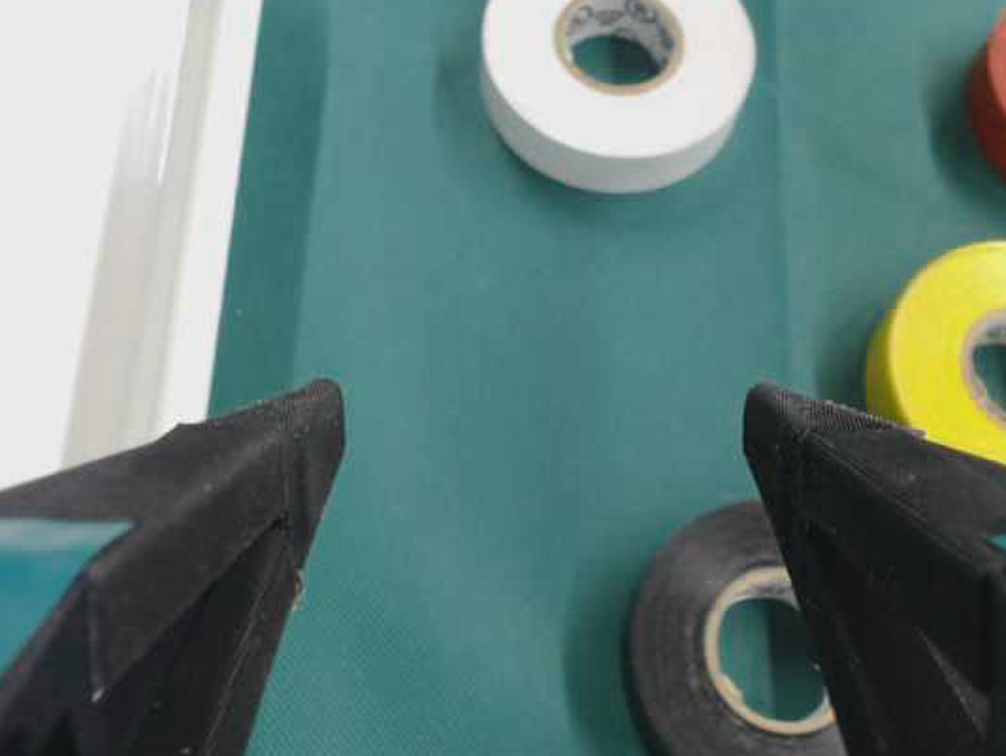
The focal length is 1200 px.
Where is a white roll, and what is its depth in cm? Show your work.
Pixel: (607, 138)
Edges: (483, 62), (754, 62)
Span in the image = 754 - 483 = 271 px
True span: about 7.4 cm
Depth = focal length * true span / span in the image = 1200 * 7.4 / 271 = 32.8 cm
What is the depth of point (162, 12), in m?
0.341
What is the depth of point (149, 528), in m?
0.106
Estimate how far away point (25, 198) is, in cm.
31.5
